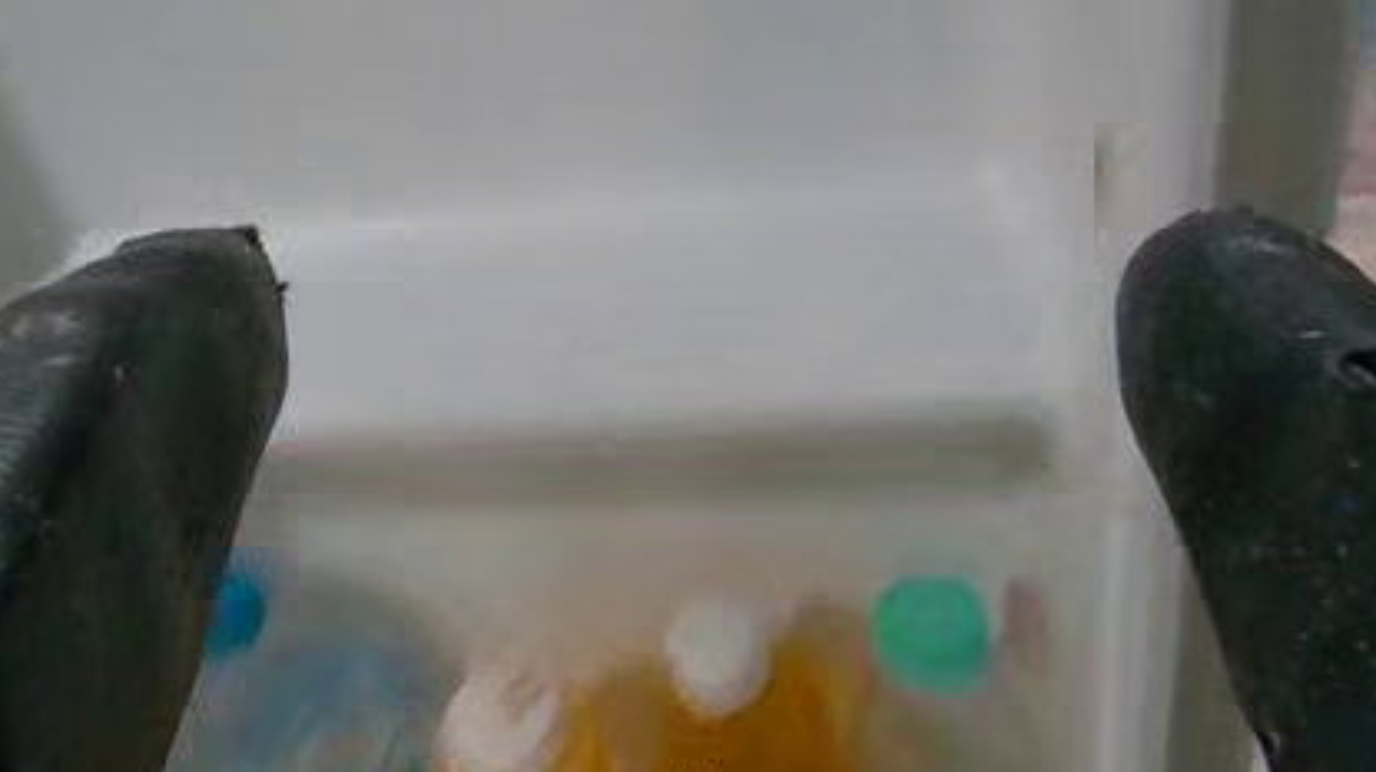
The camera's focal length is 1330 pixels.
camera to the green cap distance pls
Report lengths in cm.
36.0 centimeters

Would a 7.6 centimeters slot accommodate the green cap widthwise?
Yes

